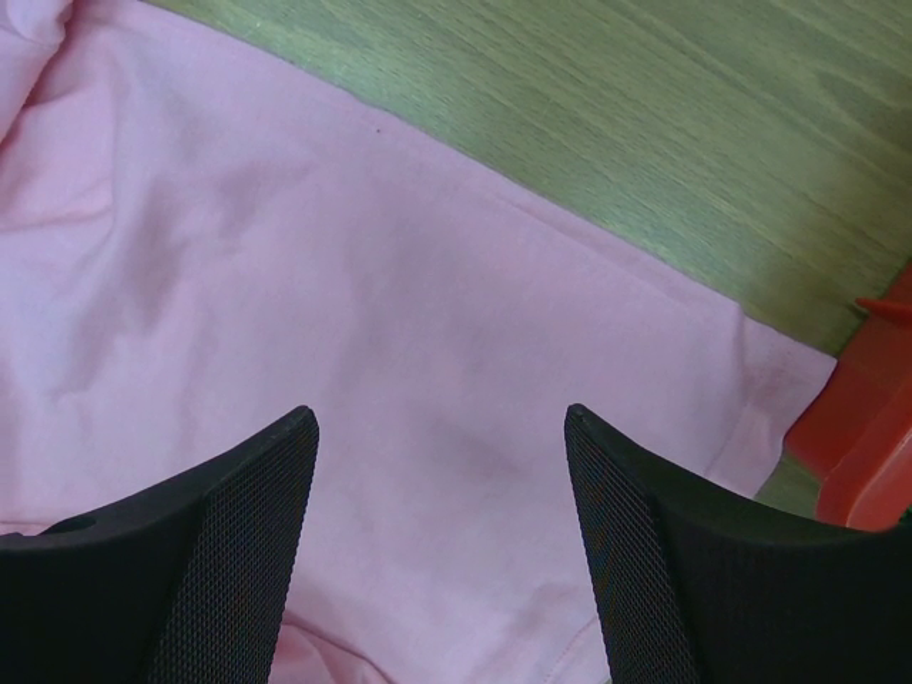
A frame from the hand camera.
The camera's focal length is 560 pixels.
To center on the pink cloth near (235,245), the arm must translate left.
